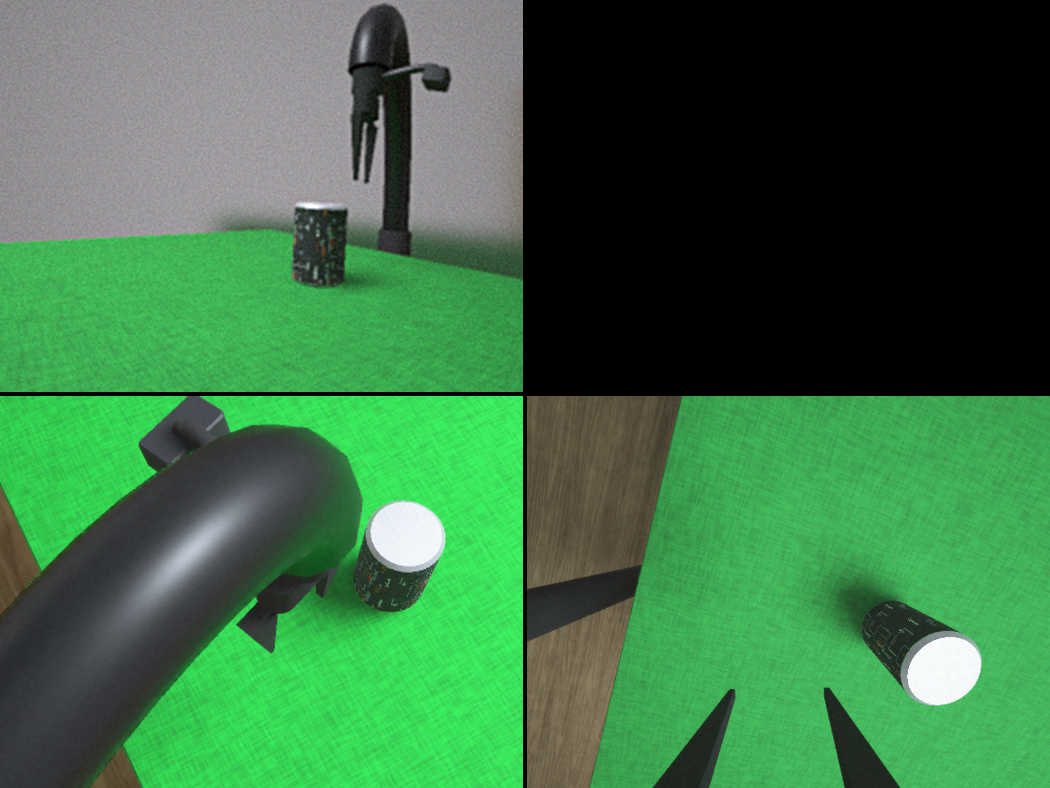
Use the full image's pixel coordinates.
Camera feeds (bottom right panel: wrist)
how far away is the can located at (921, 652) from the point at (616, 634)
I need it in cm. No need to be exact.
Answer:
139
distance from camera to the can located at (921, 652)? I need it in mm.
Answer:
209
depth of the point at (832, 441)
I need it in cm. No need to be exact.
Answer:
27
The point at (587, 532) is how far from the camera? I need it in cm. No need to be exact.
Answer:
109
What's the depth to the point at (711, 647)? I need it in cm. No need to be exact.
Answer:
32
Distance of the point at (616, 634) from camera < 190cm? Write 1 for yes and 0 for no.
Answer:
1
